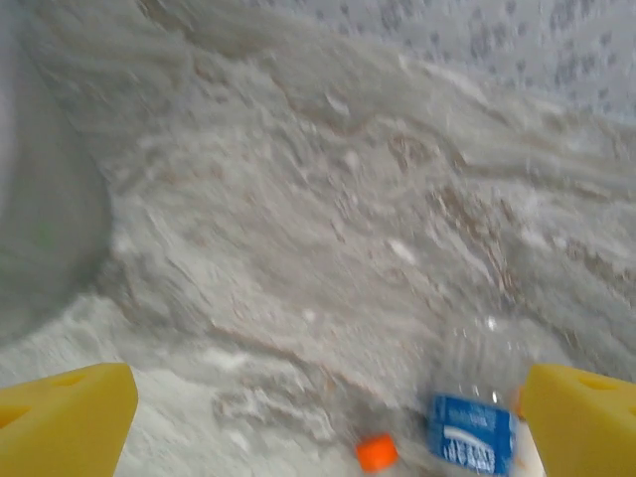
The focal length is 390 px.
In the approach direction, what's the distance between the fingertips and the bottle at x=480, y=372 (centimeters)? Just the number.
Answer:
19.8
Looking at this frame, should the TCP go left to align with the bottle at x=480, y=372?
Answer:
No
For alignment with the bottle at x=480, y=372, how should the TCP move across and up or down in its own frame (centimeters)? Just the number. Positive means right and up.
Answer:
13.9, -18.9
